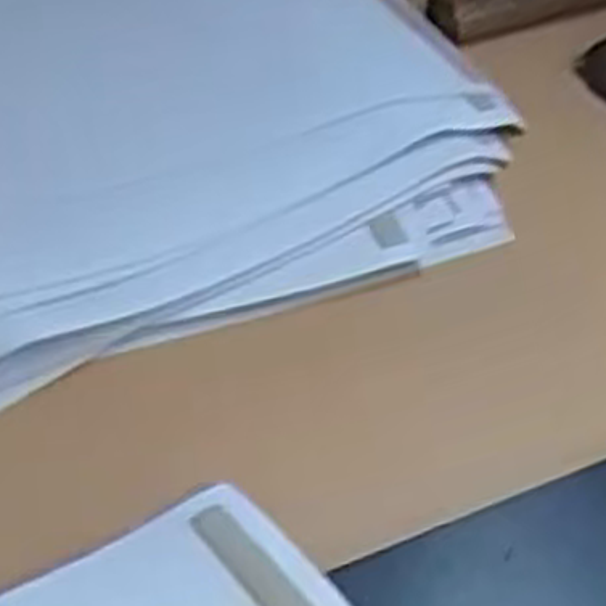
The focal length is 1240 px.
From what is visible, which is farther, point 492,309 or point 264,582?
point 492,309

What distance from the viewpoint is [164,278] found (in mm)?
489

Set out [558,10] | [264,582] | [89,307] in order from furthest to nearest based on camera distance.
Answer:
[558,10] > [89,307] > [264,582]

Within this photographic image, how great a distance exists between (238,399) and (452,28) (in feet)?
0.778

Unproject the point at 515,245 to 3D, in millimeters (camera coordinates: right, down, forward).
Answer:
(94, -26, 548)

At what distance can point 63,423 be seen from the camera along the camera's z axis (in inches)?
19.21

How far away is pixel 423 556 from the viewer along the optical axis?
1.374ft

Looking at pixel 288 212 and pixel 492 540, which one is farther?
pixel 288 212

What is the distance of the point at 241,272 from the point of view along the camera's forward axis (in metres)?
0.505

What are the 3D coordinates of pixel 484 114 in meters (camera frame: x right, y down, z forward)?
(0.083, -0.086, 0.565)

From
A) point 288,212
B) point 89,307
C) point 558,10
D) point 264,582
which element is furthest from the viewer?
point 558,10

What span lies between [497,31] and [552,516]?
12.02 inches

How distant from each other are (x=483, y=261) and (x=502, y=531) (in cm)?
15.5

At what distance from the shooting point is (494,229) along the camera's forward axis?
1.819 feet

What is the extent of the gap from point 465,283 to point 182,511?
0.178 m

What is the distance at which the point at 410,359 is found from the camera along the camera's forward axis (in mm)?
553

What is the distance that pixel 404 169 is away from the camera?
0.541 m

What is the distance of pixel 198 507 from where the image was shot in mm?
432

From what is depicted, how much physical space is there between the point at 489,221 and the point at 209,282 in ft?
0.453

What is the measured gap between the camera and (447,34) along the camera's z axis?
0.641 metres

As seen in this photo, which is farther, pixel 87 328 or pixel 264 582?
pixel 87 328

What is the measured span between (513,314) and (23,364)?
22.1 cm

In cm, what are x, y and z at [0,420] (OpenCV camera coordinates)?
(-11.4, 4.4, 47.0)
